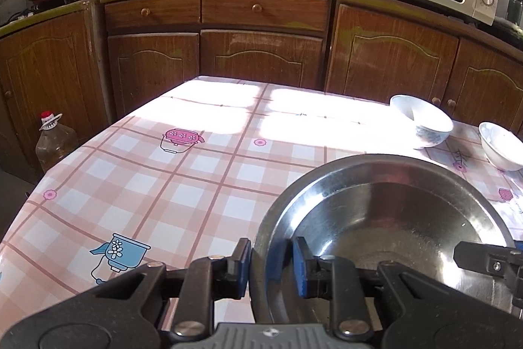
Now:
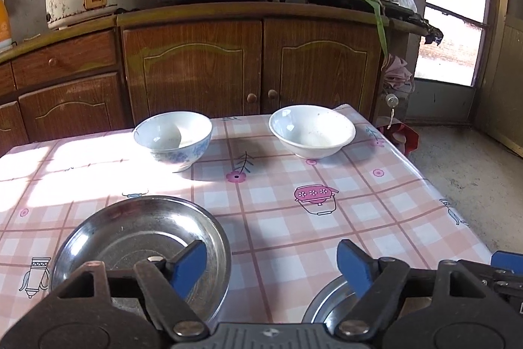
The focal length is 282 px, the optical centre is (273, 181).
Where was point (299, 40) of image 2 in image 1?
[481, 65]
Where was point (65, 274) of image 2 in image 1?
hidden
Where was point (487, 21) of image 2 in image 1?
out of view
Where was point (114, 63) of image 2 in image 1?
[323, 30]
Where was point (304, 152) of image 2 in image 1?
[502, 163]
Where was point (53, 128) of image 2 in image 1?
[234, 71]
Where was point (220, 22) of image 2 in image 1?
[428, 28]
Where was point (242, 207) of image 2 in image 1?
hidden
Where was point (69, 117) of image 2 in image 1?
[258, 65]
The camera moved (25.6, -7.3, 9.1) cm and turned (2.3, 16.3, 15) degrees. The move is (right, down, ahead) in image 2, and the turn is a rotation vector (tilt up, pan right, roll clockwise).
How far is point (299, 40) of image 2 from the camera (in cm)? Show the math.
Same point in image 1: (481, 65)
Lens distortion: too large to triangulate
Depth by eye ≈ 69.5 cm
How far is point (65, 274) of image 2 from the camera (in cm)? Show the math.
Same point in image 1: hidden, so can't triangulate
Depth by eye ≈ 24.0 cm
